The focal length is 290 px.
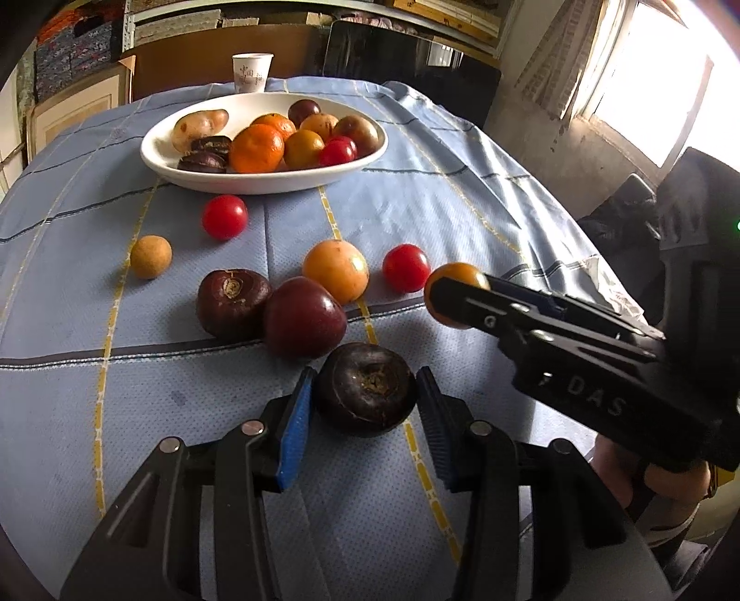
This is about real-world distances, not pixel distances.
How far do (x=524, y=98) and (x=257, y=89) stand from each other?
146.4 centimetres

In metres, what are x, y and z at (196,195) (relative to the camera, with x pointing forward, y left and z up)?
(0.196, 0.142, 0.092)

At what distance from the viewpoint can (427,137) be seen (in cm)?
36.1

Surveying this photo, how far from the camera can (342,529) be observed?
0.302 feet

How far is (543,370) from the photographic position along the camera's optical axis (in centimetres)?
7.1

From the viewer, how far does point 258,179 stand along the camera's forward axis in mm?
168

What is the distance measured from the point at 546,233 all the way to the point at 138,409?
402mm

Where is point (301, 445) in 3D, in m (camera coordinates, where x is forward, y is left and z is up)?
(0.088, 0.022, -0.048)

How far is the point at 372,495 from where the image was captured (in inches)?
4.16

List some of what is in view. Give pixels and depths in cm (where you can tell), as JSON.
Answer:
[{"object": "dark plum", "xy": [305, 317], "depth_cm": 12.1}, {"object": "pale orange fruit", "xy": [336, 271], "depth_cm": 14.9}, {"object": "small tan fruit", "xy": [151, 257], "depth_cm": 13.2}, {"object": "paper cup", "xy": [252, 71], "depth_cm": 32.9}, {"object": "white bowl", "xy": [259, 183], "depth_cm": 17.3}, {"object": "dark water chestnut", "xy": [366, 389]}]

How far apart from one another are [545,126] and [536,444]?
160.5 cm

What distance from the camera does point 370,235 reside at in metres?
0.212

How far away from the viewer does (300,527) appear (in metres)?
0.089

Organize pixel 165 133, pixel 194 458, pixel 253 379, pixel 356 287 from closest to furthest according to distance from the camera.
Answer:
pixel 194 458, pixel 253 379, pixel 356 287, pixel 165 133

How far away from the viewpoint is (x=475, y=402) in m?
0.148

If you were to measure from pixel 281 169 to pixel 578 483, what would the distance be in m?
0.268

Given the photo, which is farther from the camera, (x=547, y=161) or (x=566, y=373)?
(x=547, y=161)

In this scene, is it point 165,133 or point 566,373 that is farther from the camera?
point 165,133
